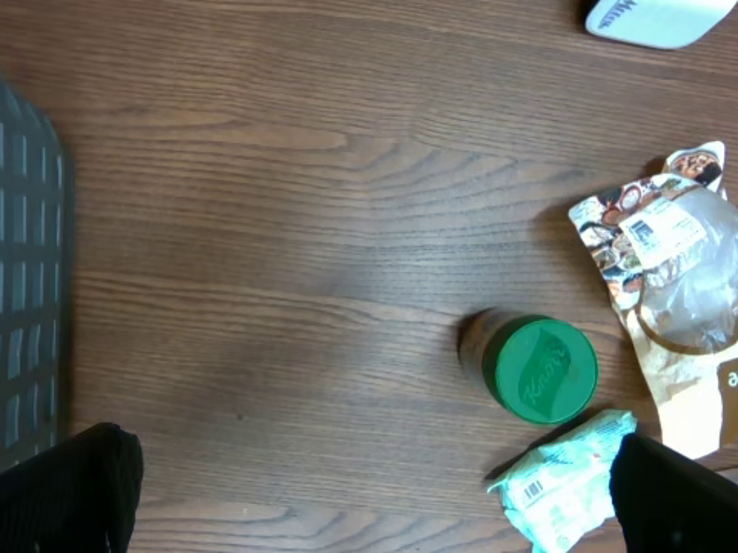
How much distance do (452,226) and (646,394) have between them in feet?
0.679

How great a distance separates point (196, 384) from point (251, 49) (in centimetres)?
25.0

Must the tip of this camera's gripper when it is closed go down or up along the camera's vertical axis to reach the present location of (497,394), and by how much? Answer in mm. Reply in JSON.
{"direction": "down", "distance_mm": 38}

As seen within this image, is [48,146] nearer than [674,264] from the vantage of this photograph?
Yes

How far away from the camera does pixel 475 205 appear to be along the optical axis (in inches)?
15.01

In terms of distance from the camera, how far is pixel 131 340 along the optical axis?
0.363m

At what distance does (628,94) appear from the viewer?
389 millimetres

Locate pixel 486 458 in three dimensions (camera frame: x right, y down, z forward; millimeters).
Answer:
(91, 142, 386)

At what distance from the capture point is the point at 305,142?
0.370 metres

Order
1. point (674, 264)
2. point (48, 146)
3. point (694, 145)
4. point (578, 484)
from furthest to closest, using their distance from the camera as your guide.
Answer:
point (694, 145) → point (578, 484) → point (674, 264) → point (48, 146)

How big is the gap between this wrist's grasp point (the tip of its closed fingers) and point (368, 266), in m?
0.284

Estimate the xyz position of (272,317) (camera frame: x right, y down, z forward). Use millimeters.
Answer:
(-71, 30, 371)

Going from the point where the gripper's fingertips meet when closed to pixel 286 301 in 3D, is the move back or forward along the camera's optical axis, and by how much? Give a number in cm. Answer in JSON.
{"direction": "forward", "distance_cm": 27.6}

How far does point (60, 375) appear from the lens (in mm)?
335

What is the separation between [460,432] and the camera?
38.4 centimetres

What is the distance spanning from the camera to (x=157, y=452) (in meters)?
0.367

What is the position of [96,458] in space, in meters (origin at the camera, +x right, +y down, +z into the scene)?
(-0.047, 0.031, 0.085)

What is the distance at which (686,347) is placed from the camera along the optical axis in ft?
1.157

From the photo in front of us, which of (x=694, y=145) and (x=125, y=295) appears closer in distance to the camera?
(x=125, y=295)

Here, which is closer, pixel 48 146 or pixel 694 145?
pixel 48 146

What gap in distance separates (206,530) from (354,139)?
313 millimetres

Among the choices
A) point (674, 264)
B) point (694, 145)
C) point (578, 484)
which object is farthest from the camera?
point (694, 145)

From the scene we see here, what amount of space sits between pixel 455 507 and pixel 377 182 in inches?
10.15

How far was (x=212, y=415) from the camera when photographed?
36.9 cm

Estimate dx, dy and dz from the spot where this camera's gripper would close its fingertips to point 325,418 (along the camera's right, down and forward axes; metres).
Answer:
(-0.033, 0.073, 0.280)

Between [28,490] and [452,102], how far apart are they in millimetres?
367

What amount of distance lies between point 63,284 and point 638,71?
0.456 meters
